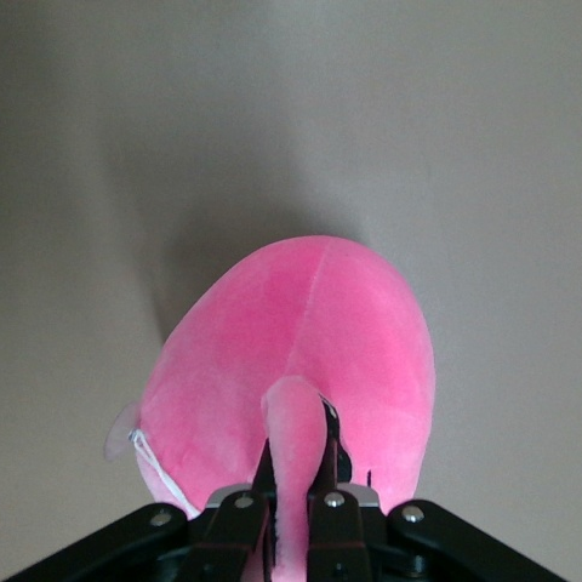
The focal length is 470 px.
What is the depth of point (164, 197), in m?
0.346
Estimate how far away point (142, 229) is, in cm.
34.7
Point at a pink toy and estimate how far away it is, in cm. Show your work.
Position in the image: (311, 318)
Opposite edges: (182, 320), (416, 478)
Apparent size = √((416 - 182)² + (478 - 320)²) = 282 px
Real size ≈ 12.1 cm
Depth = focal length × real size / apparent size = 470 × 12.1 / 282 = 20.2 cm
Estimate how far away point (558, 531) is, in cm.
38.2
